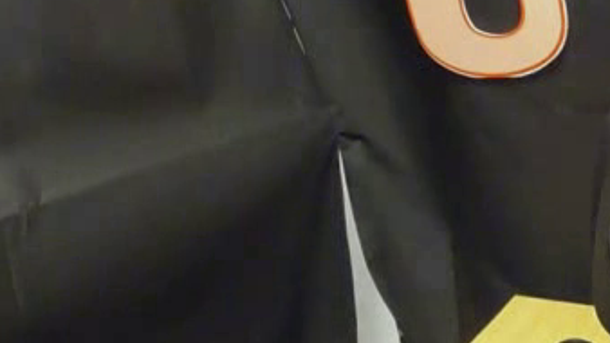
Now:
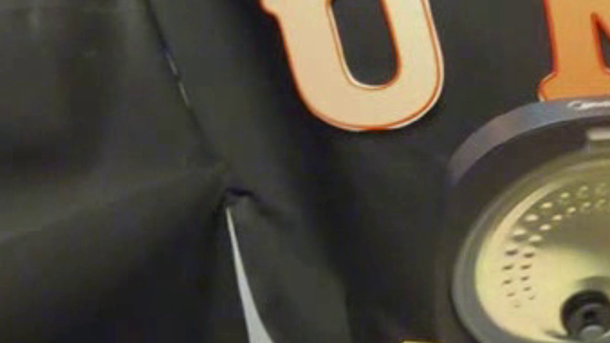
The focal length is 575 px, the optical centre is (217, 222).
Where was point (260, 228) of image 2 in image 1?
[371, 173]
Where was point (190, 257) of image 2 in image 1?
[302, 199]
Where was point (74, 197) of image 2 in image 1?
[194, 137]
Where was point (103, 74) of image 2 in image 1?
[220, 16]
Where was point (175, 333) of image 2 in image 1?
[284, 279]
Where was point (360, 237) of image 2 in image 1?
[474, 189]
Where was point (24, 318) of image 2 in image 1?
[140, 258]
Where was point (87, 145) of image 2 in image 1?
[206, 85]
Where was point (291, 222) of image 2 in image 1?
[402, 169]
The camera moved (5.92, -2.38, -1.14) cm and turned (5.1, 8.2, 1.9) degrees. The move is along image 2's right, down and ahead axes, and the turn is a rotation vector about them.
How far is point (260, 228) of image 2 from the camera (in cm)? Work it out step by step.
Same point in image 1: (371, 173)
Lens distortion: too large to triangulate
Depth ≈ 121.4 cm
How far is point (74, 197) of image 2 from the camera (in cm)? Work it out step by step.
Same point in image 1: (194, 137)
Lens distortion: too large to triangulate
Depth ≈ 90.1 cm
